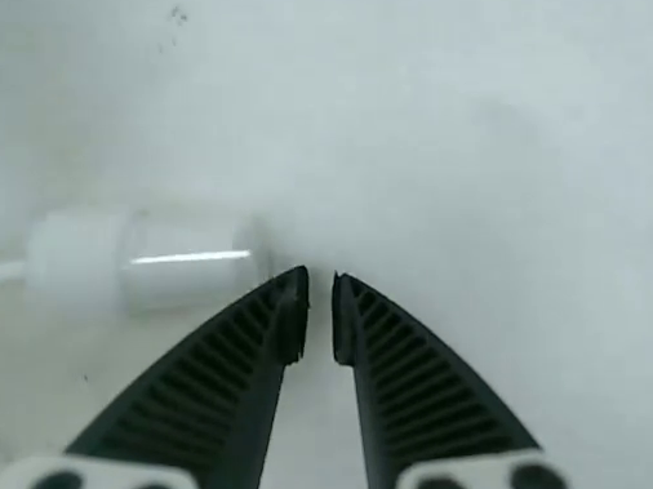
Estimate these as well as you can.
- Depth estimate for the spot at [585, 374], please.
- 154 millimeters.
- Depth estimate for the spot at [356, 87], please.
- 127 millimeters.
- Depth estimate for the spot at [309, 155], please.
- 136 millimeters.
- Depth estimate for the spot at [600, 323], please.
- 147 millimeters.
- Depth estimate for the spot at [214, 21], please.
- 126 millimeters.
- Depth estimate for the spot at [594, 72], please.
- 122 millimeters.
